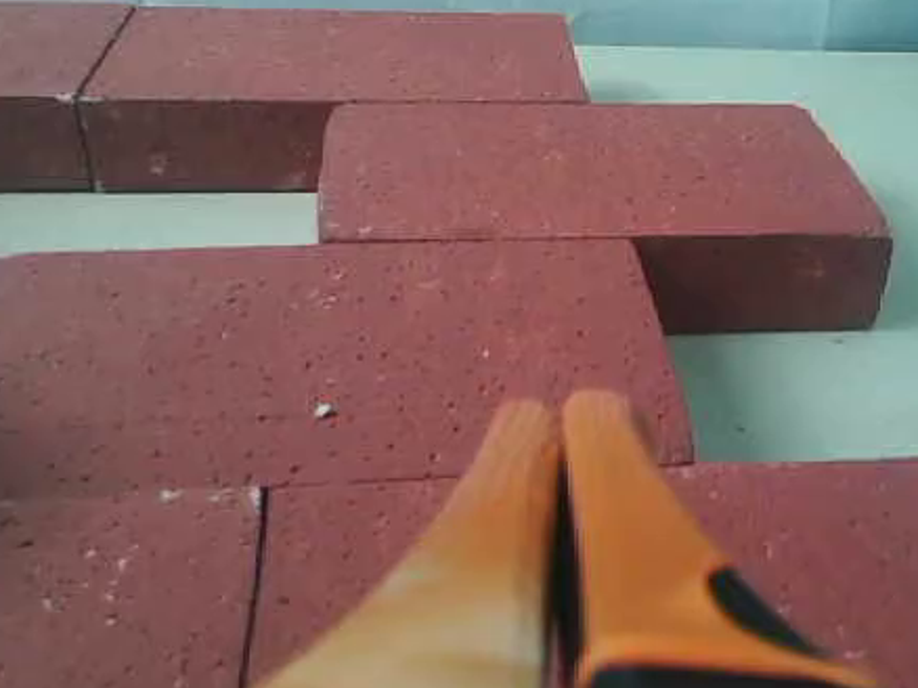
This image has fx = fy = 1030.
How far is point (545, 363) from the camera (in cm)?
34.0
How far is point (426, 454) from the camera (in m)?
0.303
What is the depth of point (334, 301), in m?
0.360
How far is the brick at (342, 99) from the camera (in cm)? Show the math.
Actual span ≈ 23.0 cm
Opposite edges: (84, 99), (585, 99)
Span in pixels = 585 − 84 = 501 px
Distance from the camera = focal length × actual span / span in pixels = 1030 × 23.0 / 501 = 47.3 cm
